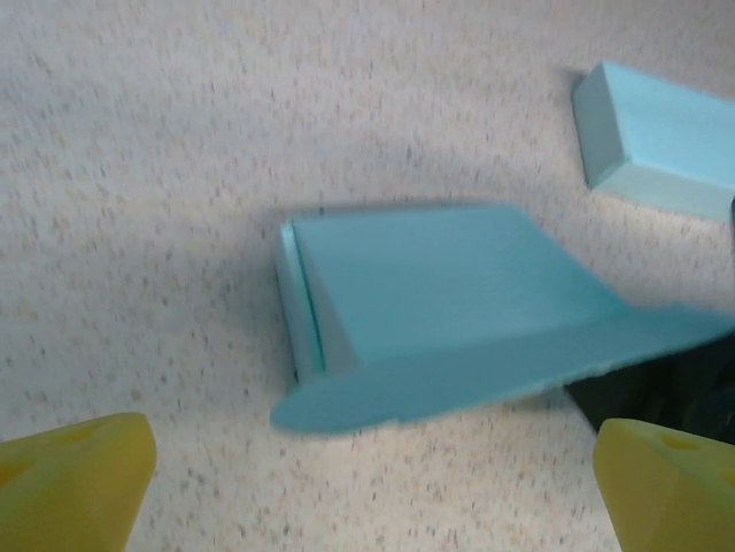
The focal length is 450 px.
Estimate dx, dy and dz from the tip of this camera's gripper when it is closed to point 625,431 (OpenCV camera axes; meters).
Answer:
(0.047, -0.005, -0.010)

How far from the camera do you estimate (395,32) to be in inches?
14.62

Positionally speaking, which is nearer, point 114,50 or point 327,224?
point 327,224

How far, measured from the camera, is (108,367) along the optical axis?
0.719 feet

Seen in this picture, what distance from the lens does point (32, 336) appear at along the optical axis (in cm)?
21.4

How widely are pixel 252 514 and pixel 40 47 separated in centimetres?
30.1

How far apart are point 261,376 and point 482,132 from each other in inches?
9.97

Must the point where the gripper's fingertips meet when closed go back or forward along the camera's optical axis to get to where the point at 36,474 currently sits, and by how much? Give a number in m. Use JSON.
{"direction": "back", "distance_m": 0.027}

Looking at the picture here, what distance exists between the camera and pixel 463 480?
0.25 m

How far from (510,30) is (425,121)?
16.4 centimetres

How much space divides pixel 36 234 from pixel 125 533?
0.21 m

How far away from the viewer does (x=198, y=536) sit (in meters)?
0.20

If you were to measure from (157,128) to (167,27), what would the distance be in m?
0.09

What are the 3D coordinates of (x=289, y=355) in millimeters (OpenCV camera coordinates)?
(-43, 44, 246)

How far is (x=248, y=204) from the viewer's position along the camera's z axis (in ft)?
0.90

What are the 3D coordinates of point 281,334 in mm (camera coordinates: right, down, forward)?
(-48, 33, 250)

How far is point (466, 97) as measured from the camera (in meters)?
0.37

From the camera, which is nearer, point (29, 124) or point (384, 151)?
point (29, 124)

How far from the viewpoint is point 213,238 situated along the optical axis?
259 mm

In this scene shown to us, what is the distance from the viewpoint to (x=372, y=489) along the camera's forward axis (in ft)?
0.76

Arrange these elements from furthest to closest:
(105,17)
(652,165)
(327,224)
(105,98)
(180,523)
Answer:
(652,165) → (105,17) → (105,98) → (327,224) → (180,523)

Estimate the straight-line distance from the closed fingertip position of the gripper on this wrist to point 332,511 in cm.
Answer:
15.6

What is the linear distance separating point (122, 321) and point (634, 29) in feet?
1.88

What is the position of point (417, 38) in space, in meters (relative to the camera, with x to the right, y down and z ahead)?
(0.042, -0.200, 0.377)

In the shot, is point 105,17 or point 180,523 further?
point 105,17

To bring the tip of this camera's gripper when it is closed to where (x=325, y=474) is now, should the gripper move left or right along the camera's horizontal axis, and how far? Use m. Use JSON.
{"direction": "left", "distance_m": 0.023}

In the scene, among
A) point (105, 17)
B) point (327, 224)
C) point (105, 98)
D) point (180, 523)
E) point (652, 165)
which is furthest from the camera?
point (652, 165)
